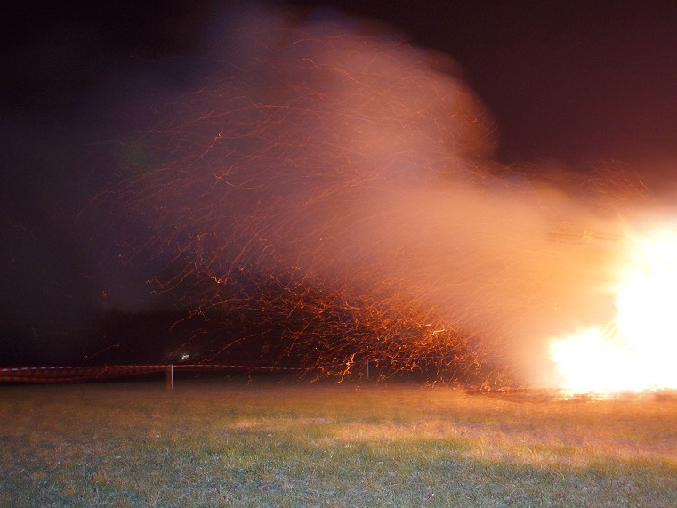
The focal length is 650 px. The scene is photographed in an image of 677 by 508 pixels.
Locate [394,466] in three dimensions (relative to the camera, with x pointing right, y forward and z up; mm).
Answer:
(602, 6934, -2271)

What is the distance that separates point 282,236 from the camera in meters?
11.9

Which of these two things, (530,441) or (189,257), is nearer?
(530,441)

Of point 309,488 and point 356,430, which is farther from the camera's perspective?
point 356,430

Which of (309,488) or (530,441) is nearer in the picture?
(309,488)

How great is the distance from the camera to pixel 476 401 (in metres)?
13.1

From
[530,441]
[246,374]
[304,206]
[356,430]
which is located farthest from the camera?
[246,374]

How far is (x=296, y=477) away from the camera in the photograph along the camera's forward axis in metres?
6.64

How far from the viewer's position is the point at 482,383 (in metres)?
15.6

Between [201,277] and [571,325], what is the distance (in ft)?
39.7

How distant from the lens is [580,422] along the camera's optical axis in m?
9.81

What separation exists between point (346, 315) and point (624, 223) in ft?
20.6

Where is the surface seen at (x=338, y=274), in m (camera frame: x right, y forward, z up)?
(0.01, 12.70, -0.40)

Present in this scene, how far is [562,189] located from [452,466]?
8292 millimetres

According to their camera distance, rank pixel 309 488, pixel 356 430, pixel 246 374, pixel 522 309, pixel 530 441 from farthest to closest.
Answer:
1. pixel 246 374
2. pixel 522 309
3. pixel 356 430
4. pixel 530 441
5. pixel 309 488

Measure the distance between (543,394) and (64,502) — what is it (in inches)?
399

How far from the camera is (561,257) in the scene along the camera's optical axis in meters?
13.2

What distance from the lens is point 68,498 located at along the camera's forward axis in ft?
20.1

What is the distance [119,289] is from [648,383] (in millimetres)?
26408

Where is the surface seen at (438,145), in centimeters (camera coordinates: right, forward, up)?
(184, 1191, 200)

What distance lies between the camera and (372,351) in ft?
47.2

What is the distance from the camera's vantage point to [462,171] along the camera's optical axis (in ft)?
40.1

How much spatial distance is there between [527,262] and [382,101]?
460 cm
